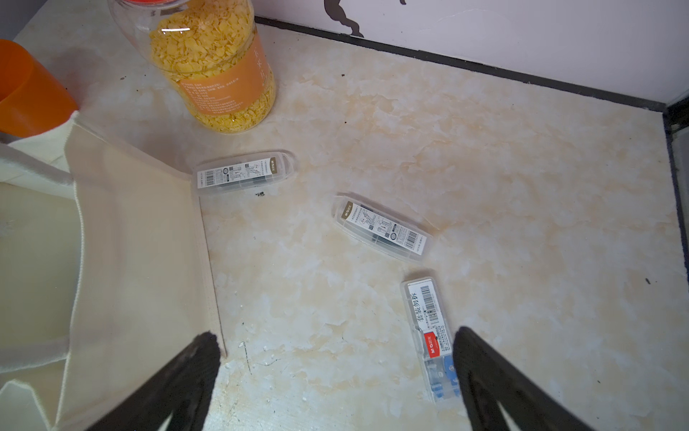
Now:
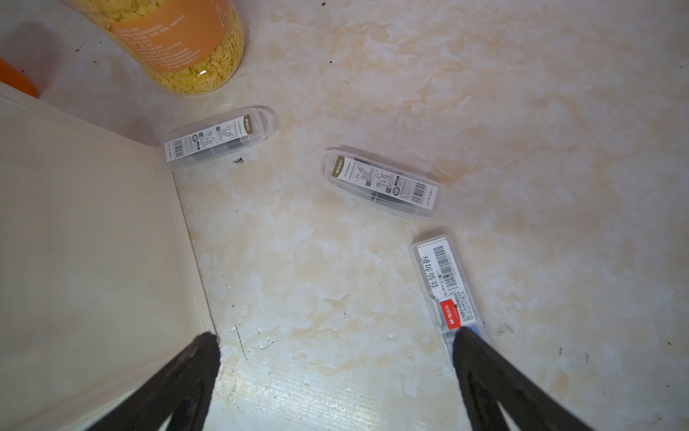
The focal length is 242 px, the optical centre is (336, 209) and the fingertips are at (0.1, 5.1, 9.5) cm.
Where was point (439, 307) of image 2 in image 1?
[422, 338]
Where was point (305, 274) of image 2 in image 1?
[310, 300]
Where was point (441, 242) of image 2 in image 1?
[427, 282]
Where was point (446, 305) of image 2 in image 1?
[428, 337]
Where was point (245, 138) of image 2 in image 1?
[270, 176]
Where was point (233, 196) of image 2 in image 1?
[252, 224]
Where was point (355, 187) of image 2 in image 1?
[359, 229]
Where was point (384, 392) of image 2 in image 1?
[372, 411]
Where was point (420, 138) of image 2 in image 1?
[413, 194]
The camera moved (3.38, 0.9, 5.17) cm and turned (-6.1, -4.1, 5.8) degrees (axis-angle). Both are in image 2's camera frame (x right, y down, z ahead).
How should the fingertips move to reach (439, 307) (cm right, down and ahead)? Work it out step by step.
In image 1: (422, 338)
Lens distortion: small
Corrected for the turn = (422, 338) rotated by (6.1, 4.1, -5.8) degrees = (449, 300)
Shift in x = 449 − 439 = 10 px
Pixels from centre = 449 − 336 = 113 px
Depth = (focal length × move right − pixels from centre × move ahead) ÷ shift = (242 × 3.38 − 113 × 5.17) ÷ 10 = (817.96 − 584.21) ÷ 10 = 233.75 ÷ 10 = 23.4 cm
Right of the camera ≈ 10.0 cm
Down from the camera ≈ 8.9 cm
Offset = (right, down, depth) − fingertips = (10.0, 8.9, 23.4) − (0.1, 5.1, 9.5) = (9.9, 3.8, 13.9) cm
Would closing now pinch that exact spot? no
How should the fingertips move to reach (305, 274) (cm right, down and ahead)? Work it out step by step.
In image 1: (310, 300)
Lens distortion: small
Corrected for the turn = (310, 300) rotated by (6.1, 4.1, -5.8) degrees = (336, 273)
Shift in x = 336 − 305 = 31 px
Pixels from centre = 336 − 336 = 0 px
Depth = (focal length × move right − pixels from centre × move ahead) ÷ shift = (242 × 3.38 − 0 × 5.17) ÷ 31 = (817.96 − 0) ÷ 31 = 817.96 ÷ 31 = 26.4 cm
Right of the camera ≈ -3.4 cm
Down from the camera ≈ 6.7 cm
Offset = (right, down, depth) − fingertips = (-3.4, 6.7, 26.4) − (0.1, 5.1, 9.5) = (-3.5, 1.6, 16.9) cm
Would closing now pinch that exact spot? no
